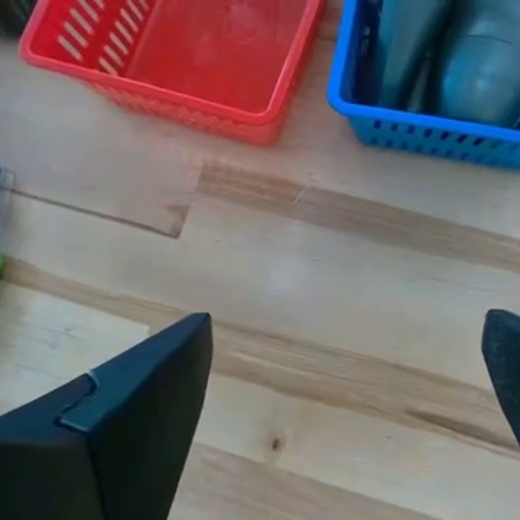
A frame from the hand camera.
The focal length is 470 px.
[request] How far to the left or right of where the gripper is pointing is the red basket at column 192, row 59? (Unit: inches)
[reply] 3.0 in to the left, approximately.
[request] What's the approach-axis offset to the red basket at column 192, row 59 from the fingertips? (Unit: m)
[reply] Estimated 0.174 m.
